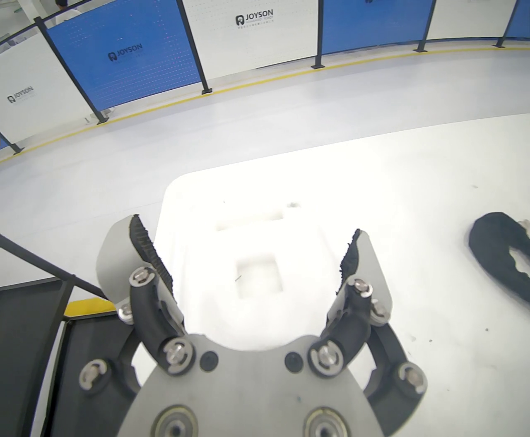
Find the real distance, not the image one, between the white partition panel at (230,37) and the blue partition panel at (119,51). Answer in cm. They're about 119.8 cm apart.
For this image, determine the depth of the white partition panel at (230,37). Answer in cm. The camera is 203.9 cm from the white partition panel at (230,37).
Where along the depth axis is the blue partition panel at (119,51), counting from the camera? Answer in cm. Close to 195.1 cm.
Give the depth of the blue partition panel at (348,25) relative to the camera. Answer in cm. It's roughly 209.1 cm from the lens.
